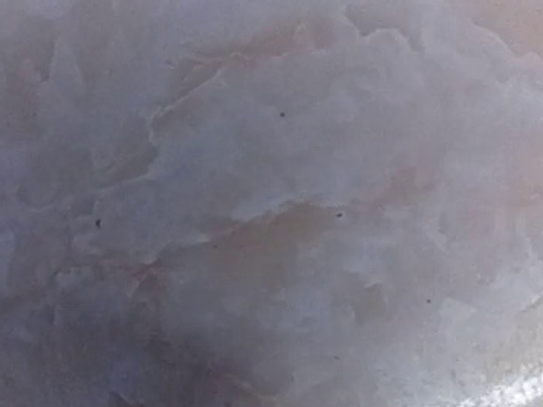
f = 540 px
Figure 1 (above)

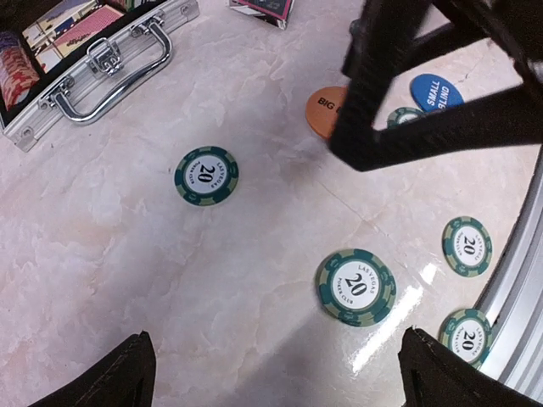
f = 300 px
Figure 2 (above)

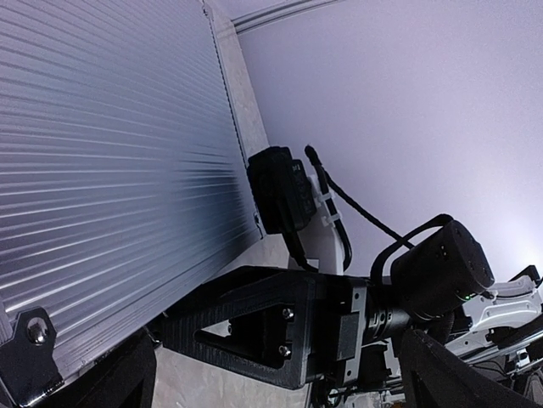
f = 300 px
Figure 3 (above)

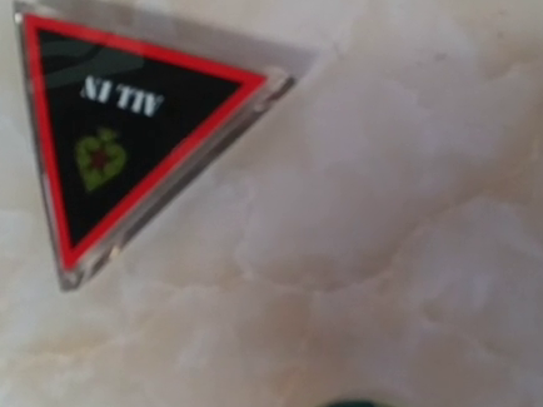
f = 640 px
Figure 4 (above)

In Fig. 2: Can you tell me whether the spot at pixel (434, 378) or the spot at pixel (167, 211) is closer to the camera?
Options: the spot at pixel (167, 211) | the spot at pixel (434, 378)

the spot at pixel (434, 378)

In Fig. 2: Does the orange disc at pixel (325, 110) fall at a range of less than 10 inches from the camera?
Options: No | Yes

Yes

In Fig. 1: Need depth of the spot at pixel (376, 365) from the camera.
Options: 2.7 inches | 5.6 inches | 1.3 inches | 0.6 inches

5.6 inches

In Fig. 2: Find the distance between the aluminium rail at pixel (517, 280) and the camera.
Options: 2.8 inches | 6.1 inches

6.1 inches

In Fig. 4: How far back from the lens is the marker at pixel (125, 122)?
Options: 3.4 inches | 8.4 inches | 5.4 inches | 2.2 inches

5.4 inches

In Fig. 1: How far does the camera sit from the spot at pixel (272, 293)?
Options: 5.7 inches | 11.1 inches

5.7 inches

